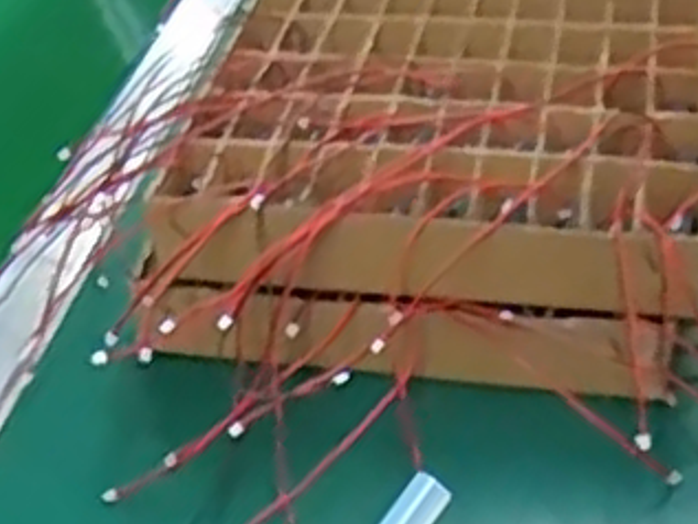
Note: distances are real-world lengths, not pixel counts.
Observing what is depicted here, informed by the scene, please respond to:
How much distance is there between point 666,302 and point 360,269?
13.3 centimetres

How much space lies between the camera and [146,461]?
57.1cm

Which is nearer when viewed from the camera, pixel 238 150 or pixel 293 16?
pixel 238 150

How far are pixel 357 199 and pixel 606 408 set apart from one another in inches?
5.51

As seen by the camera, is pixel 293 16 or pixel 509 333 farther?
pixel 293 16

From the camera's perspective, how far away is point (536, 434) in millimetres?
569

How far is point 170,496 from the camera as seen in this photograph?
54.6 centimetres

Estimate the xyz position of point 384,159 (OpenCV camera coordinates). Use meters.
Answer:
(0.016, -0.046, 0.583)

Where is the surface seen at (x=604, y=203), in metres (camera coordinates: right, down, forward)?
(0.111, -0.025, 0.559)

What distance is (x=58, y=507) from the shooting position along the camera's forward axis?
55.5 centimetres

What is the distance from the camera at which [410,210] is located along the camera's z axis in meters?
0.558

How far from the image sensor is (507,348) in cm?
56.3

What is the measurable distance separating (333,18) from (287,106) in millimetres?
92

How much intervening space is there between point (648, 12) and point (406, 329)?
0.772ft

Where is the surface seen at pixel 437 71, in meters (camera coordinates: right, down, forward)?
(0.045, -0.096, 0.651)

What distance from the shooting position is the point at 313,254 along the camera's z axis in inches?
22.21

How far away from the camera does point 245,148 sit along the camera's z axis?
601 mm

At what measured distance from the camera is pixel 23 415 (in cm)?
59.7

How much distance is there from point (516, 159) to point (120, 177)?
0.634ft

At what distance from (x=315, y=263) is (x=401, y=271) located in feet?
0.125
